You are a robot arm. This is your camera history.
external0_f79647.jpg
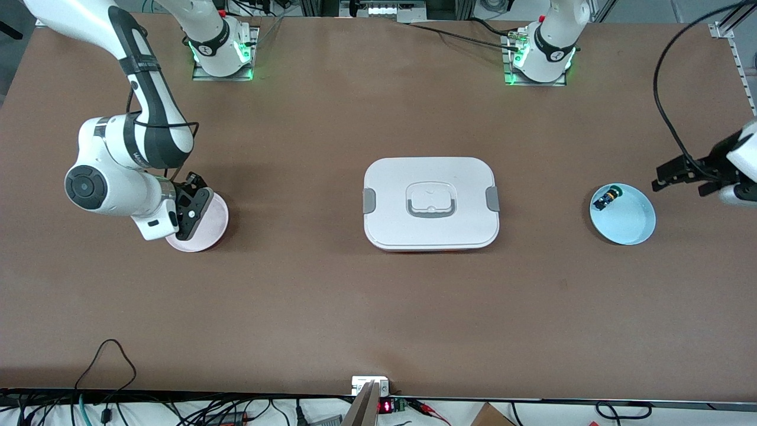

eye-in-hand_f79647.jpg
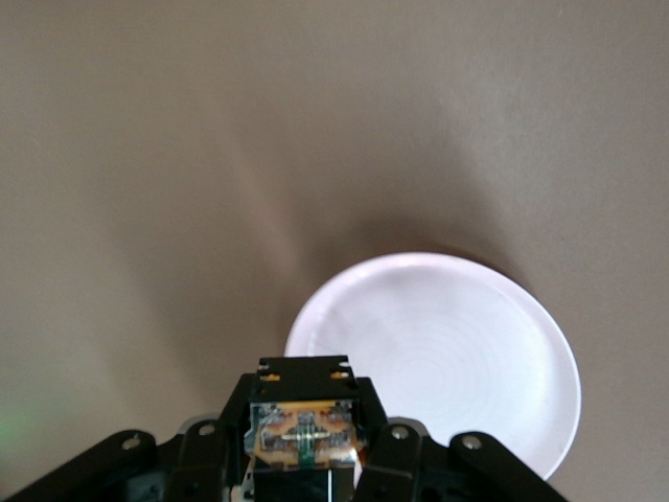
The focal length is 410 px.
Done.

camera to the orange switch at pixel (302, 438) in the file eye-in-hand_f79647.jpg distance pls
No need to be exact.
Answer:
Around 121 millimetres.
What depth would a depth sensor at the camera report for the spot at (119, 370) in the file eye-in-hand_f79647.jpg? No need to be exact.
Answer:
Roughly 342 millimetres.
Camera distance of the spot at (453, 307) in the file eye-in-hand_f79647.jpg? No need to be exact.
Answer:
255 millimetres or so.
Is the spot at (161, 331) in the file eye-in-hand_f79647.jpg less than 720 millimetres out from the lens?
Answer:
Yep.
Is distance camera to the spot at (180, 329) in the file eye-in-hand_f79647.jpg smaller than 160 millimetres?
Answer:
Nope.
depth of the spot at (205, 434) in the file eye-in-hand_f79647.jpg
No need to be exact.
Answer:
Roughly 115 millimetres from the viewpoint.
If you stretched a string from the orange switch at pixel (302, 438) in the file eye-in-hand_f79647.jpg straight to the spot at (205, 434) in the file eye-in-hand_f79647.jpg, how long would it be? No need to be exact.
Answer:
~28 millimetres
